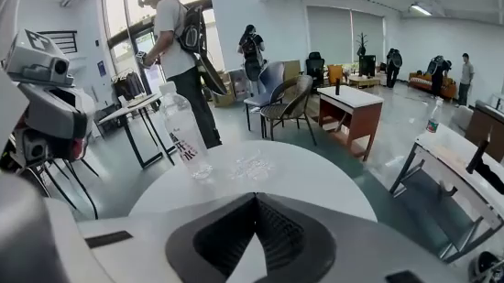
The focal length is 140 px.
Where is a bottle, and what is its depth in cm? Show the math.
Location: (185, 136)
Opposite edges: (170, 136), (197, 126)
Size in pixels = sqrt((197 - 170)**2 + (136 - 126)**2) = 29 px
Real size ~ 5.8 cm
Depth = focal length * real size / size in pixels = 140 * 5.8 / 29 = 28.0 cm
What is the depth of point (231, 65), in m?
3.43
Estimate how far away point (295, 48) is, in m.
3.52
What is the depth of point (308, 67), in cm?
359.7
